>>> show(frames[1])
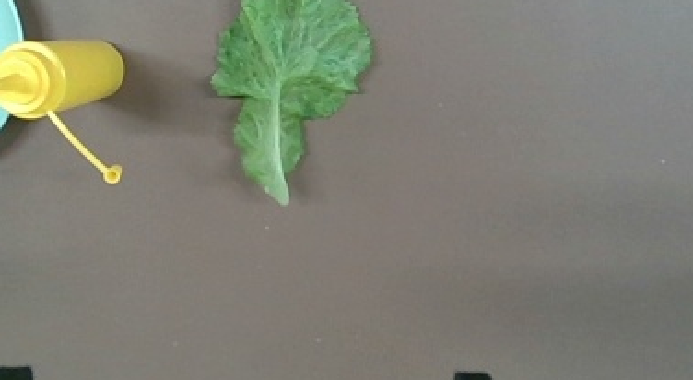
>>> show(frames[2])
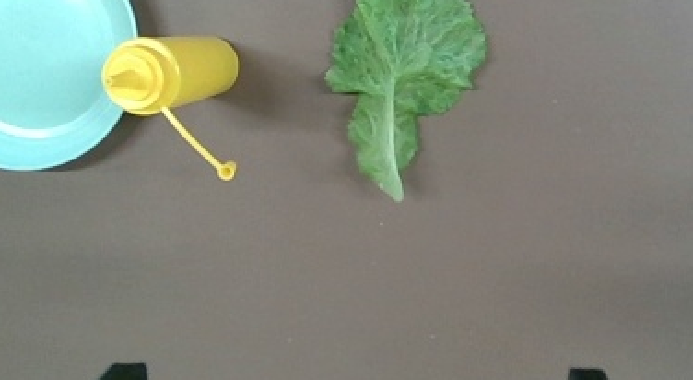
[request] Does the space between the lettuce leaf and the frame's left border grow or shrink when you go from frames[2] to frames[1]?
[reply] Shrink.
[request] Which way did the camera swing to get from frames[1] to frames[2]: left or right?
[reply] Left.
